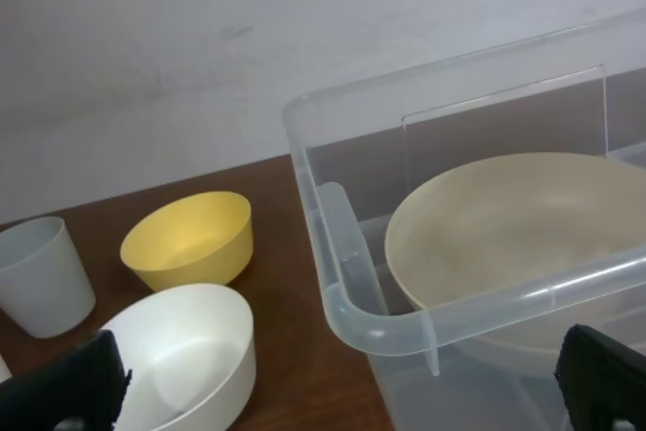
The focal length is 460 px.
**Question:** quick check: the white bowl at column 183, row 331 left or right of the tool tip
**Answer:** It's left for the white bowl at column 183, row 331.

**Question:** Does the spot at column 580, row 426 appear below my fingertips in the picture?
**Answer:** Yes.

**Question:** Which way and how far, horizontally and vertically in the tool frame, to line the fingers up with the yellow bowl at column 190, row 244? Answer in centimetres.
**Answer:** It's 15 centimetres to the left and 17 centimetres down.

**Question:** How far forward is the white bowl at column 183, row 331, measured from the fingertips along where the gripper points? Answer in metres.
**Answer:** Looks like 0.19 metres.

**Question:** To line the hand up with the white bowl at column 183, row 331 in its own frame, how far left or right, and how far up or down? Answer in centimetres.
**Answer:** To center the white bowl at column 183, row 331 on the tool axis, the gripper moves 12 centimetres to the left and 17 centimetres down.

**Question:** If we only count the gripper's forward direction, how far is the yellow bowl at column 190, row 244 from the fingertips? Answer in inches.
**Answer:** Approximately 12 inches.

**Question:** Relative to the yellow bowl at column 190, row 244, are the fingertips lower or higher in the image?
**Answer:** The fingertips are lower in the image.

